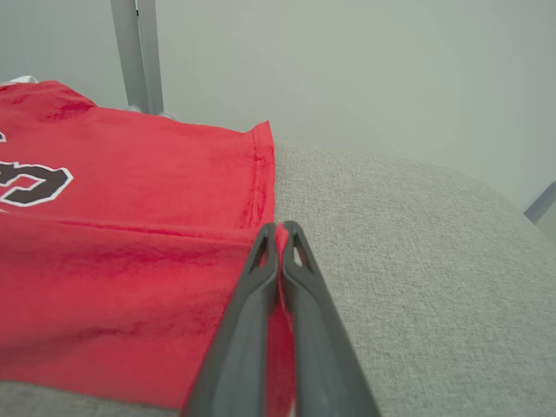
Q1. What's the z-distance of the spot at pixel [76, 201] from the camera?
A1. 17 cm

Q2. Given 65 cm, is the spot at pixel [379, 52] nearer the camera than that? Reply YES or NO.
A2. YES

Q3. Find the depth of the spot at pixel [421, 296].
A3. 18 cm

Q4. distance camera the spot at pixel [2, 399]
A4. 10 cm

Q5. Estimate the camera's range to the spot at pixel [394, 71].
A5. 53 cm

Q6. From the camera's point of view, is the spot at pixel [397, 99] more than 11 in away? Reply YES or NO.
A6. YES

